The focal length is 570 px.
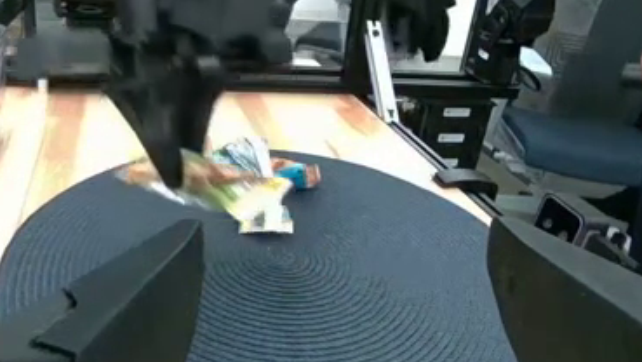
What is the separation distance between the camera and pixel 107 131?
58.3 cm

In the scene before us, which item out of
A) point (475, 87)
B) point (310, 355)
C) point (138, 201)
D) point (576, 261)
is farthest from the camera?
point (475, 87)

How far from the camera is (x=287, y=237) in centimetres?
43.9

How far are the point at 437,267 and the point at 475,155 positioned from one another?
56.5 centimetres

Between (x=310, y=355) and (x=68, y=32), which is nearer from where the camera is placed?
(x=68, y=32)

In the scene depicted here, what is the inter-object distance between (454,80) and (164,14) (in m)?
0.663

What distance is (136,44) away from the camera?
32.3cm

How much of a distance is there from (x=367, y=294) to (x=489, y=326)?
0.081 m

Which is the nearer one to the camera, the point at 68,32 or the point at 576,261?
the point at 576,261

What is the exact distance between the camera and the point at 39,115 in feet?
1.958

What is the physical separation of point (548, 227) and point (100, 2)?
0.536 meters

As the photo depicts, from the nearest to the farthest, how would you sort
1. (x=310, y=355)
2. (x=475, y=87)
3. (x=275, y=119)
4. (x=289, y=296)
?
1. (x=310, y=355)
2. (x=289, y=296)
3. (x=275, y=119)
4. (x=475, y=87)

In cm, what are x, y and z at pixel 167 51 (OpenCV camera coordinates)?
(-9.2, -7.8, 33.0)

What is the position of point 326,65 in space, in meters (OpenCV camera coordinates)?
(0.007, -0.175, 0.844)

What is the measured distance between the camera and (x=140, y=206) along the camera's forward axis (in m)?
0.451

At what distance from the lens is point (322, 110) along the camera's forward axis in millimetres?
734

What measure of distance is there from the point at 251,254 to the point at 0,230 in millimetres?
182

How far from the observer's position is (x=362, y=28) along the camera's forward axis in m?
0.787

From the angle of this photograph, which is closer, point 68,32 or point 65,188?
point 68,32

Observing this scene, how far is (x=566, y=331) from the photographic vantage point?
8.4 cm

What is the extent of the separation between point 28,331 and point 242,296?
31.1 cm

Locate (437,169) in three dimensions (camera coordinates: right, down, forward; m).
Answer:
(0.125, -0.013, 0.613)

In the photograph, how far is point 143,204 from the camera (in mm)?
455
